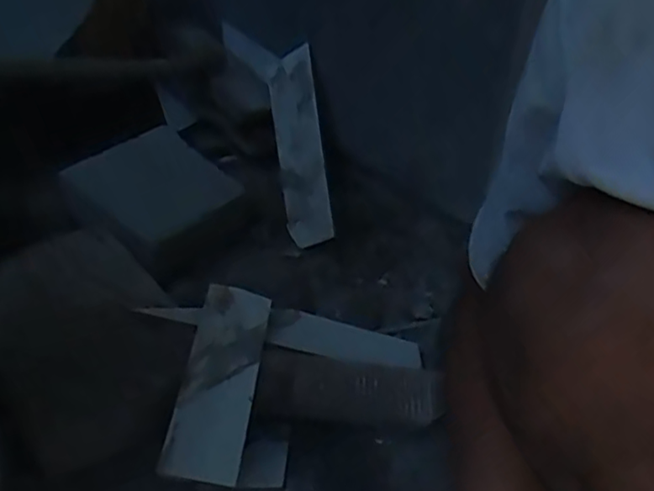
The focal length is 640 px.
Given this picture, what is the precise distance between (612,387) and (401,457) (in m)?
0.45

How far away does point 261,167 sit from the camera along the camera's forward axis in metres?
1.01

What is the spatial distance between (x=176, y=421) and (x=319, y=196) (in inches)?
15.94

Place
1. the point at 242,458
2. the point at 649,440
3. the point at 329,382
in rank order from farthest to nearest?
the point at 329,382 > the point at 242,458 > the point at 649,440

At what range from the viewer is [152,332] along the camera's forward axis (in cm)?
69.8

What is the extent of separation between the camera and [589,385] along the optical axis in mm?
262

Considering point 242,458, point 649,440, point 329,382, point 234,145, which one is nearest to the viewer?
point 649,440

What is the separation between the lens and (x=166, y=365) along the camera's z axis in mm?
685

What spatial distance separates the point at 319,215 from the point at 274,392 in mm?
323

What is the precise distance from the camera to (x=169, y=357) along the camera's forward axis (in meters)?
0.69

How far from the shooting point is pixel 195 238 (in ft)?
2.82

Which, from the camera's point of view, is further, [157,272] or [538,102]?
[157,272]

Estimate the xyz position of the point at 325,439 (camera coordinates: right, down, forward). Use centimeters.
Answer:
(-0.1, 20.5, 68.0)

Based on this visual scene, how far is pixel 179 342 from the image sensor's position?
0.70 meters

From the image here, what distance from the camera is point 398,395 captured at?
27.97 inches

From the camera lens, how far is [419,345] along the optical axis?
2.646 feet

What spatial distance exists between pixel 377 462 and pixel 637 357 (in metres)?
0.47

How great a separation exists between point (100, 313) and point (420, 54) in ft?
1.62

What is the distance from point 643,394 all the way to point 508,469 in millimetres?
190

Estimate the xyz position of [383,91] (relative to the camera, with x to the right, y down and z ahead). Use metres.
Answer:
(0.077, -0.208, 0.869)

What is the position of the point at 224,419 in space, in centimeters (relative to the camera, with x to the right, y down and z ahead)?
(-10.2, 17.4, 64.1)

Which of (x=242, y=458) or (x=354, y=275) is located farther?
(x=354, y=275)

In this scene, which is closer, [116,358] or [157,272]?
[116,358]
